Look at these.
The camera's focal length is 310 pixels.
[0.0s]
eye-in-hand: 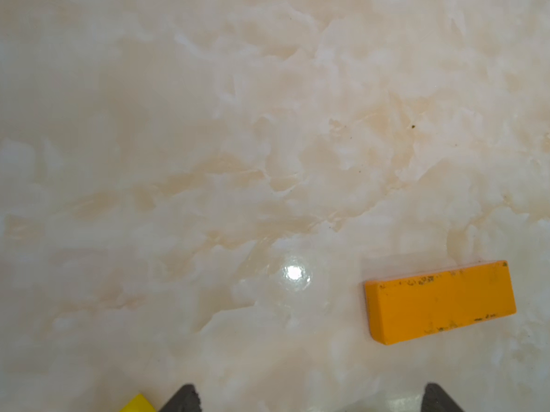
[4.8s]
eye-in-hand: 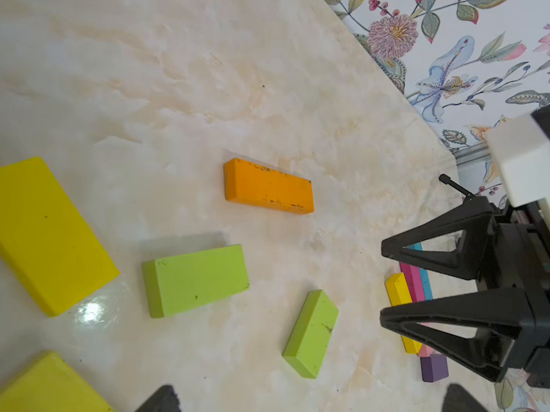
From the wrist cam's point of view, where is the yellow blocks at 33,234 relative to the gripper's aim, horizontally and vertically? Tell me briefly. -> Just 4.6 inches to the left and 1.0 inches up.
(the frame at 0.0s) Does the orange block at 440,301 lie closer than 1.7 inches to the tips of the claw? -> no
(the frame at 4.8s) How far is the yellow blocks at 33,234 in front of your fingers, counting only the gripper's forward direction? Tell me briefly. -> Roughly 2.1 inches ahead of the tips.
